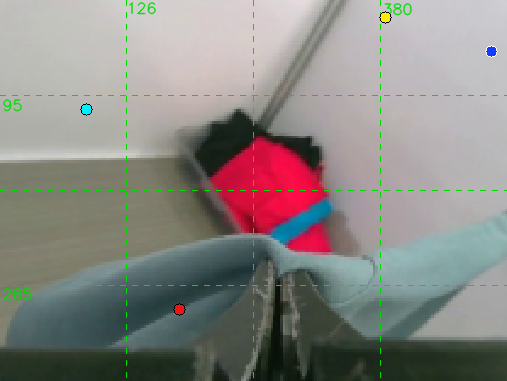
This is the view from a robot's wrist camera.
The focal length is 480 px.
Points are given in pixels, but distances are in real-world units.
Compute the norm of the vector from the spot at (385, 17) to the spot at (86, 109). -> Close to 638 mm.
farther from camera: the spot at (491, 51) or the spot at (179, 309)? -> The spot at (491, 51) is further away.
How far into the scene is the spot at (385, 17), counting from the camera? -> I'd say 994 mm.
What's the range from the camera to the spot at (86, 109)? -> It's about 936 mm away.
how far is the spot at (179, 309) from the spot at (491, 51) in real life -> About 865 mm apart.
